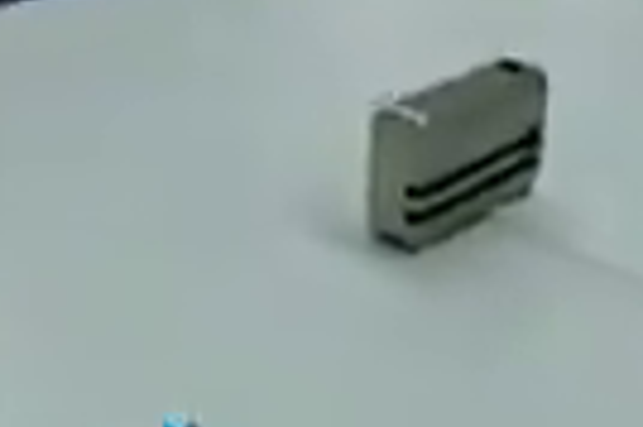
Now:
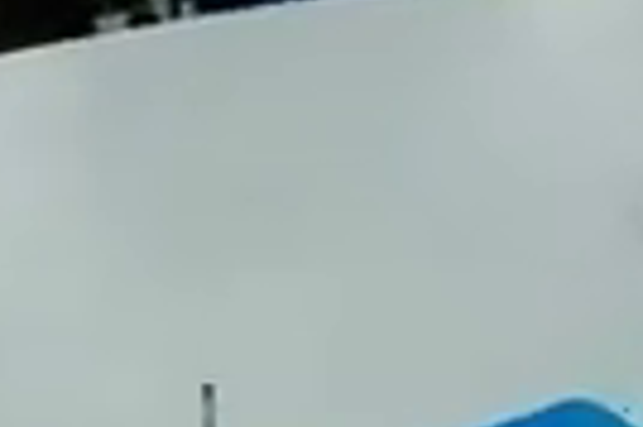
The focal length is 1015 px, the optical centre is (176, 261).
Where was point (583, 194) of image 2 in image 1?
[274, 195]
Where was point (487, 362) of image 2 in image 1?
[135, 382]
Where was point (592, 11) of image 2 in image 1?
out of view
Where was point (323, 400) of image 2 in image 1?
out of view
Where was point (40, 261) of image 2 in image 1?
out of view
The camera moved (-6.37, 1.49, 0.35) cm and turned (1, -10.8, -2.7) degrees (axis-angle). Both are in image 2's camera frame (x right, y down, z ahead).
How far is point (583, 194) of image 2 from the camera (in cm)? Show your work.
Same point in image 1: (274, 195)
Lens distortion: too large to triangulate
Estimated depth ≈ 49.6 cm
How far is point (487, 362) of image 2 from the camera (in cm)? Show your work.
Same point in image 1: (135, 382)
Lens distortion: too large to triangulate
Estimated depth ≈ 36.6 cm
